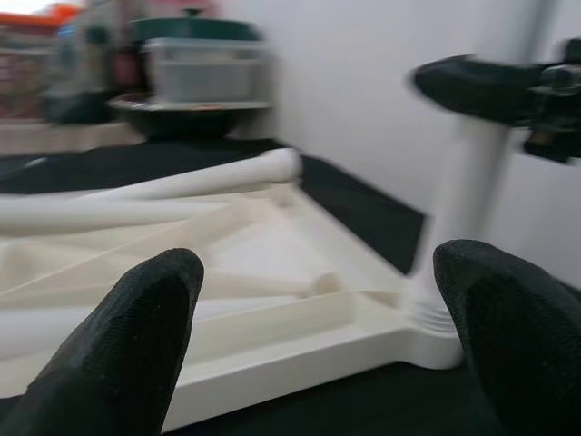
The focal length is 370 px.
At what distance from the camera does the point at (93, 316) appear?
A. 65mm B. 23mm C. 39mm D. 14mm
A
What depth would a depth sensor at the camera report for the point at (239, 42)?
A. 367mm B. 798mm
B
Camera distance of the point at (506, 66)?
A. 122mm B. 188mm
B
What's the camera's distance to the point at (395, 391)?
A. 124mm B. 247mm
B
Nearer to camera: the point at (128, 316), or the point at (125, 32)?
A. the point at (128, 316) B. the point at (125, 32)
A
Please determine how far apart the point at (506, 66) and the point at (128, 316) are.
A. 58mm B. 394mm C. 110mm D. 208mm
D
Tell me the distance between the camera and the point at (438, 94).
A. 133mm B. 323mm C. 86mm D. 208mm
D
